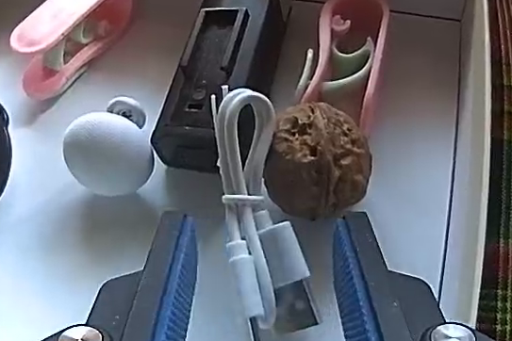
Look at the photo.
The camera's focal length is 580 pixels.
[INFO] the walnut located at [318, 168] / the shallow white box located at [8, 283] distance: 3.6 inches
[INFO] grip width for the walnut located at [318, 168]: 1.0 inches
